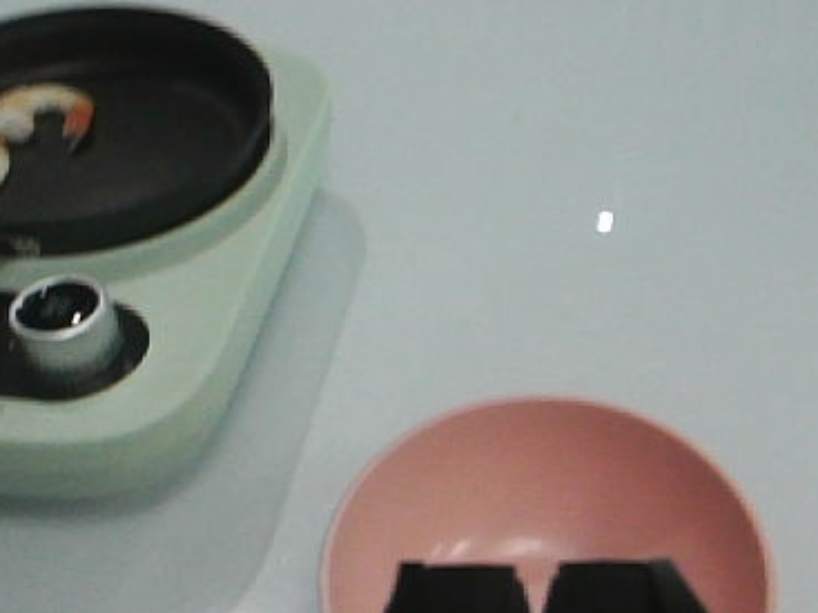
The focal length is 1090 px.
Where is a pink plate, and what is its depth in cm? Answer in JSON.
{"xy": [531, 484], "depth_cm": 38.2}
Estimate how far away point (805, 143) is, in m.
0.609
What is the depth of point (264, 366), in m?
0.469
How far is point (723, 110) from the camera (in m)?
0.632
